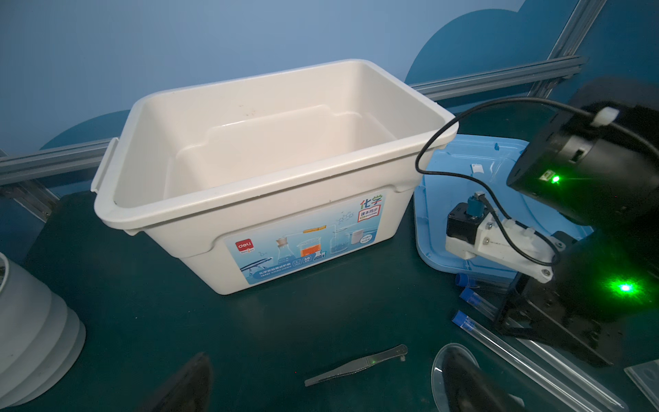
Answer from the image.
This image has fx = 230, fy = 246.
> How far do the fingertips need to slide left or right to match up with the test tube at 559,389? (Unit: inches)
right by 9.5
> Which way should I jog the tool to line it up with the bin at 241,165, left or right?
left
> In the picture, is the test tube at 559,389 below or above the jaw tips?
Below
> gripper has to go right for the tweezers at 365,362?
Yep
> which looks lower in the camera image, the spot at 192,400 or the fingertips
The spot at 192,400
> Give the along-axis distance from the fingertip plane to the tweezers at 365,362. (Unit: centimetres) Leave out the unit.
10.2
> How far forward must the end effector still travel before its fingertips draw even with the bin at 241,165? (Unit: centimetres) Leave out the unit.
31.8
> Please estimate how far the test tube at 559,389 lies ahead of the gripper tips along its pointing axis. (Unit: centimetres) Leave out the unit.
7.6
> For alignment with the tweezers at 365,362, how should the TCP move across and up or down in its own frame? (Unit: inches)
right by 1.8, down by 5.7
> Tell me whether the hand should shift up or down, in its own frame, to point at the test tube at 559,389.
down
